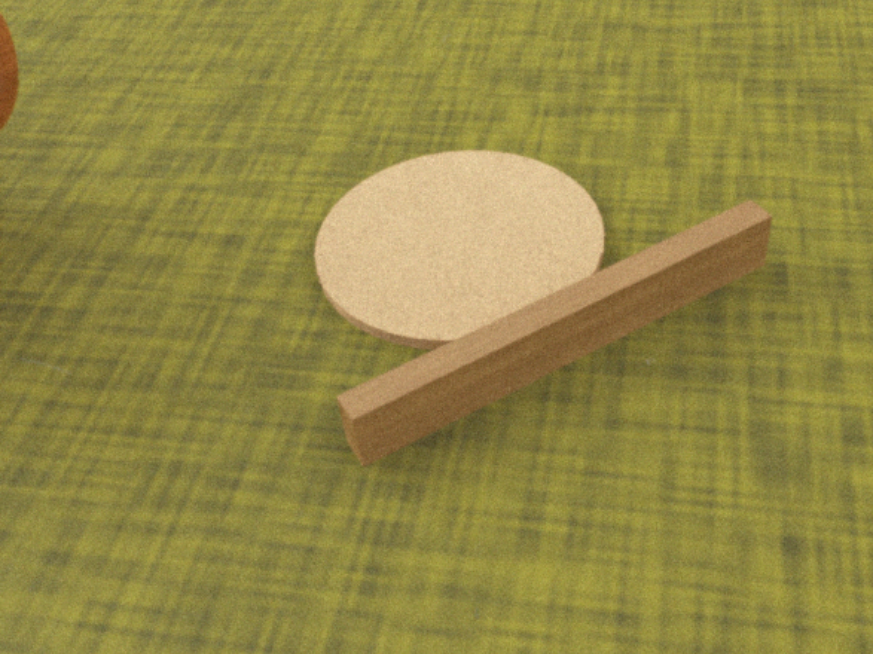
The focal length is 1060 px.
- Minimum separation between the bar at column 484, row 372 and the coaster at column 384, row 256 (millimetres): 7 millimeters
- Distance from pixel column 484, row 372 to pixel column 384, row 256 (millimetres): 65 millimeters
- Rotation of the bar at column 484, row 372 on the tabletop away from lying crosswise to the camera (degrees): 29 deg
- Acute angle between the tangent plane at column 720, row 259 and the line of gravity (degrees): 0 deg
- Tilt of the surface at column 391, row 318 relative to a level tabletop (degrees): 0 deg
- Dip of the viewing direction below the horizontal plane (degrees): 45 deg
